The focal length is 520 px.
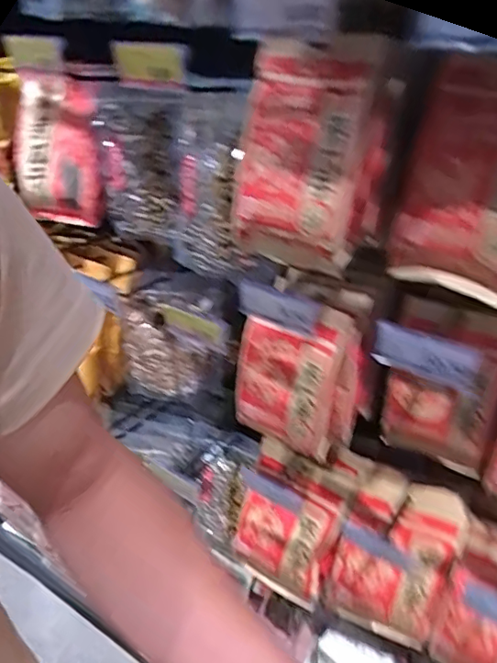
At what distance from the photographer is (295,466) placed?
0.84m

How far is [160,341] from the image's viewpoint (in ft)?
3.11

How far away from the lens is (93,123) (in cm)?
82.9

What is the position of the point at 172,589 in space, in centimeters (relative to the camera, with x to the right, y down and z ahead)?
(-4.6, 15.5, 31.5)

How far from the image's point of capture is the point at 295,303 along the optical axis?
22.40 inches

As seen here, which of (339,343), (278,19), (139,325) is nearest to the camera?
(278,19)

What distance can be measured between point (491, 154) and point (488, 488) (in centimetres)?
44.4

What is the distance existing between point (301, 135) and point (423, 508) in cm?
56.7

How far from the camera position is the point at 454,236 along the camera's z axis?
536mm

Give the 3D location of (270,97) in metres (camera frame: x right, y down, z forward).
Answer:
(0.022, -0.243, 0.545)

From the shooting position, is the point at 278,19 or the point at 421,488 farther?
the point at 421,488

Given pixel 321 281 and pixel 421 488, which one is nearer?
pixel 321 281

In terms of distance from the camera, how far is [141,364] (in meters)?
0.97

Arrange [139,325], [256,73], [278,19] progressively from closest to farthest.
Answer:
[278,19]
[256,73]
[139,325]

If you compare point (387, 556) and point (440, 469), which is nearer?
point (387, 556)

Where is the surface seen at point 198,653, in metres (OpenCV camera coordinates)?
(-0.029, 0.185, 0.301)

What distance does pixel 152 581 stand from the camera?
31.7 centimetres

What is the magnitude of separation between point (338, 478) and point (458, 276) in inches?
15.47

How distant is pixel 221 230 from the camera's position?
0.71m

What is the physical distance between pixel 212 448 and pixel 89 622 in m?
0.69

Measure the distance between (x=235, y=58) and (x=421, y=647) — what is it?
89.5 centimetres

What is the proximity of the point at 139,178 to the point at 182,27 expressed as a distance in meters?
0.24

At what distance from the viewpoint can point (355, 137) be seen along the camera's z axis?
512 millimetres
